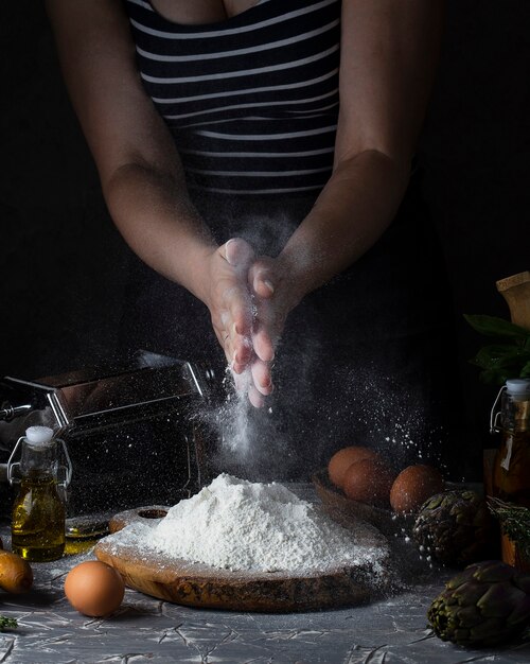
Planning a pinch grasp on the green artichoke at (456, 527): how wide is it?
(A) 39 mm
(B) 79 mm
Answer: B
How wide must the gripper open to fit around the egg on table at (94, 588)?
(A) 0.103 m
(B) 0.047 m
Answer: B
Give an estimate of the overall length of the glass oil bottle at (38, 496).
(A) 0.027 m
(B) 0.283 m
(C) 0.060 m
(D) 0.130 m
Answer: D
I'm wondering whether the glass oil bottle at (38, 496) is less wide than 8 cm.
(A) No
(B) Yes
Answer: B
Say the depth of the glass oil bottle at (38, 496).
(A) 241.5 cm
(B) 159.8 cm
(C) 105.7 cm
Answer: B
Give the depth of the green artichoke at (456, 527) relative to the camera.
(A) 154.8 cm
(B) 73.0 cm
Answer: A
